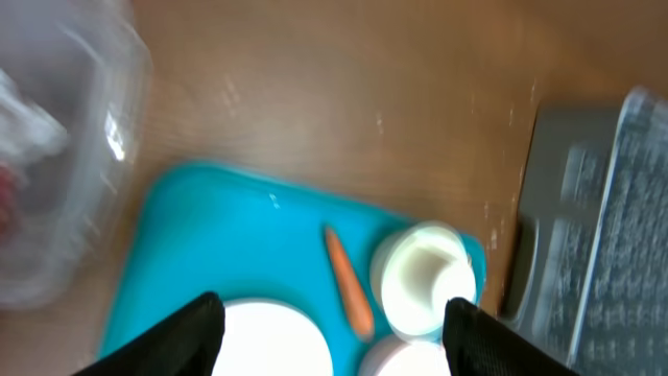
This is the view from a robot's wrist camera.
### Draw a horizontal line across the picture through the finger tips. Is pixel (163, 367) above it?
No.

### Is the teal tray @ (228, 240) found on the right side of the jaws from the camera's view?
No

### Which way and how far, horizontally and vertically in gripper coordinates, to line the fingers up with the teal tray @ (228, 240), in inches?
Shift 3.9 inches left and 4.4 inches down.

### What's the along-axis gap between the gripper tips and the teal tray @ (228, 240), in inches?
Roughly 7.6 inches ahead of the tips.

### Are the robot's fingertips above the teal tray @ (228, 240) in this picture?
No.

